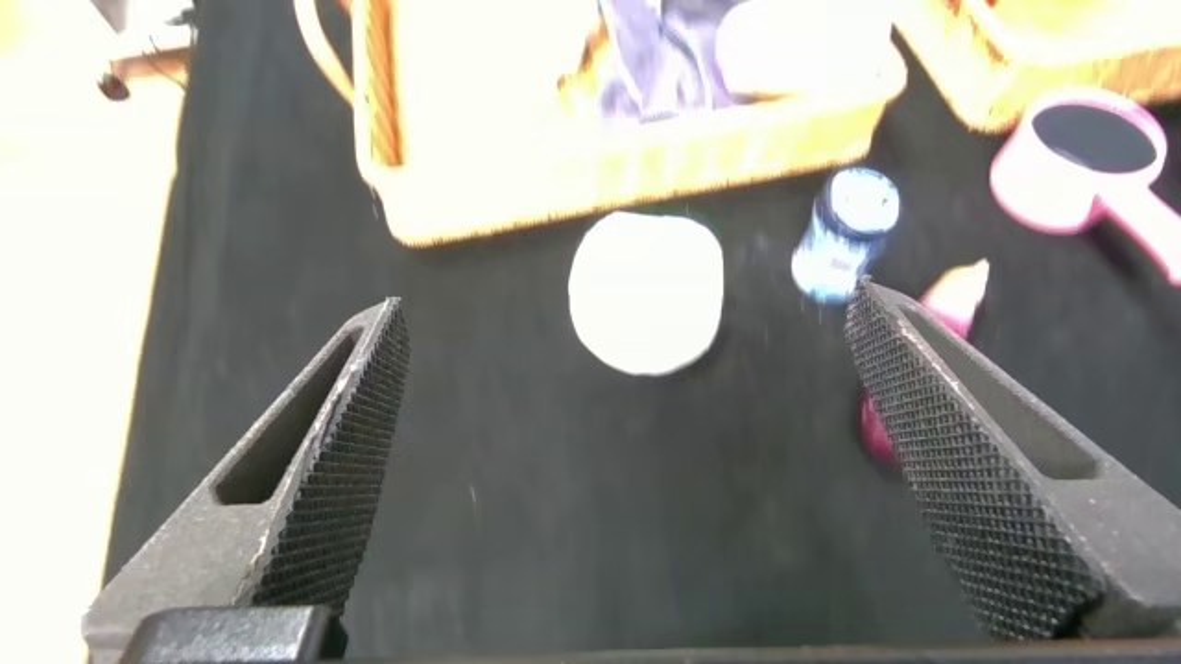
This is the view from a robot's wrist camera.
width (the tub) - 104 mm
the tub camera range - 401 mm
